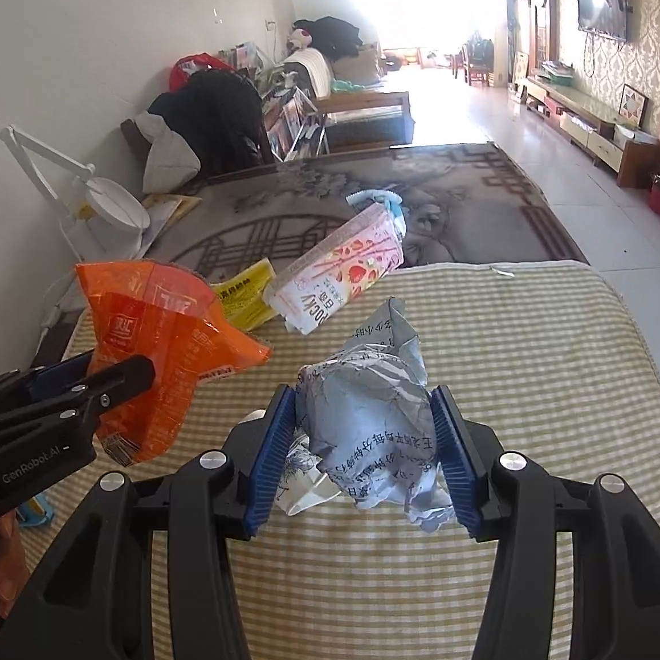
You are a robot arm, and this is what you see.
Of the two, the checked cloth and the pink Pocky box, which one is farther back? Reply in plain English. It's the pink Pocky box.
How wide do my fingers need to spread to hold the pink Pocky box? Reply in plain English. 0.071 metres, roughly.
